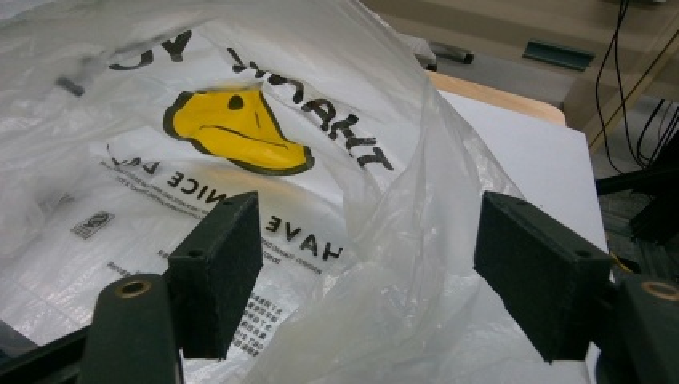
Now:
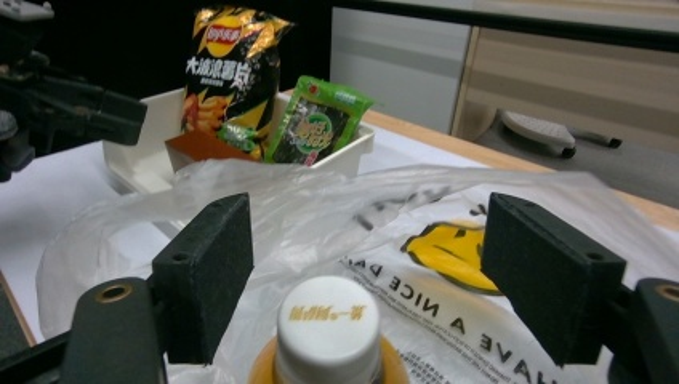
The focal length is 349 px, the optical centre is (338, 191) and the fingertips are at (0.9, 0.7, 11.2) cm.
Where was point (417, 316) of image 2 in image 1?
[195, 209]
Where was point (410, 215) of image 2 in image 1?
[159, 80]
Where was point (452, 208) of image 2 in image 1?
[210, 66]
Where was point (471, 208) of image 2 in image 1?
[232, 62]
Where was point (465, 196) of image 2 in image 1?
[211, 40]
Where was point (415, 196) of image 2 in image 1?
[141, 46]
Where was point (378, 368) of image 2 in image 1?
out of view
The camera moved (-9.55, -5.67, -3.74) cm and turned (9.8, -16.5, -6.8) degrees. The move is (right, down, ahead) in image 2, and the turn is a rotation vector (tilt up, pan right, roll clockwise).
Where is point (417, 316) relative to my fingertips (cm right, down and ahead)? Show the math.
In image 1: (195, 209)
Lens distortion: small
Corrected for the turn = (195, 209) rotated by (-9.8, 16.5, 6.8) degrees = (297, 256)
Parallax in x = 297 - 417 = -120 px
Pixels from centre = 297 - 338 = -41 px
Depth = (focal length * move right - pixels from centre * move ahead) / parallax = (349 * (-9.55) - (-41) * (-3.74)) / (-120) = (-3332.95 - 153.34) / (-120) = -3486.29 / (-120) = 29.1 cm
Right of the camera = (x - centre x) * depth / focal length = (417 - 338) * 29.1 / 349 = 6.6 cm
Down from the camera = (y - centre y) * depth / focal length = (316 - 191) * 29.1 / 349 = 10.4 cm
From the fingertips = (right, down, depth) - fingertips = (6.6, 10.4, 29.1) - (0.9, 0.7, 11.2) = (5.7, 9.7, 17.9) cm
If I closed now, would that point be between the fingertips? no
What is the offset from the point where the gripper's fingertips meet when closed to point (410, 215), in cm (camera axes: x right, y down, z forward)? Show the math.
In image 1: (159, 80)
Lens distortion: small
Corrected for the turn = (159, 80) rotated by (-9.8, 16.5, 6.8) degrees = (286, 138)
Parallax in x = 286 - 410 = -124 px
Pixels from centre = 286 - 338 = -52 px
Depth = (focal length * move right - pixels from centre * move ahead) / parallax = (349 * (-9.55) - (-52) * (-3.74)) / (-124) = (-3332.95 - 194.48) / (-124) = -3527.43 / (-124) = 28.4 cm
Right of the camera = (x - centre x) * depth / focal length = (410 - 338) * 28.4 / 349 = 5.9 cm
Down from the camera = (y - centre y) * depth / focal length = (215 - 191) * 28.4 / 349 = 2.0 cm
From the fingertips = (right, down, depth) - fingertips = (5.9, 2.0, 28.4) - (0.9, 0.7, 11.2) = (5.0, 1.3, 17.2) cm
If I closed now, would that point be between the fingertips? no
